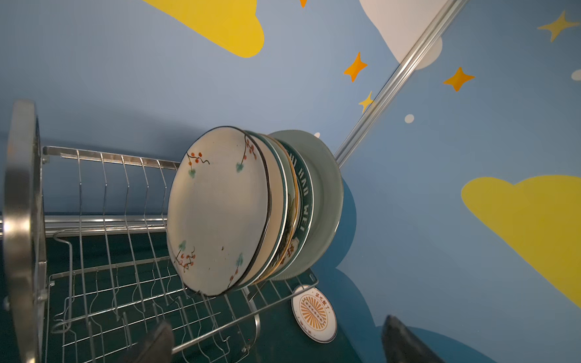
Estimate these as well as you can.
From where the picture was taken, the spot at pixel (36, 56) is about 11 in away.
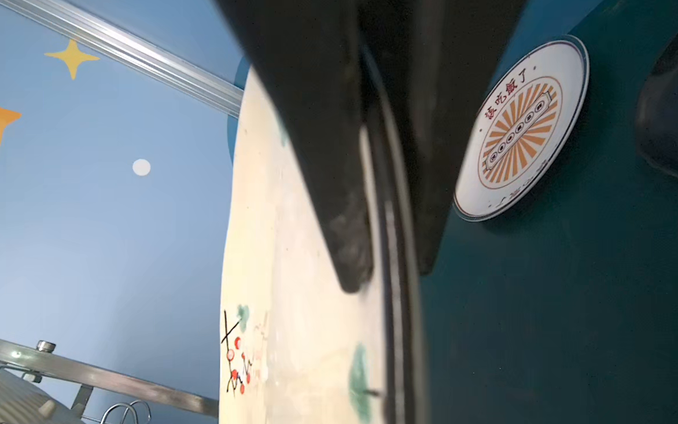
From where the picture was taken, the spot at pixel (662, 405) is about 8 in away.
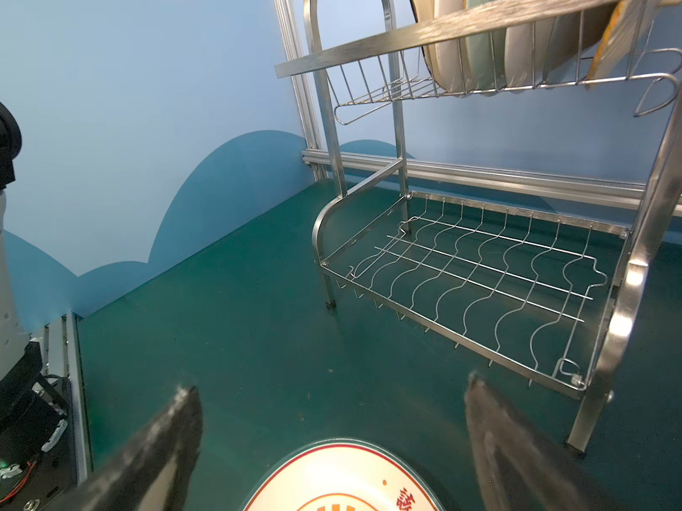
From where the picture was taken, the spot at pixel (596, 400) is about 9 in away.
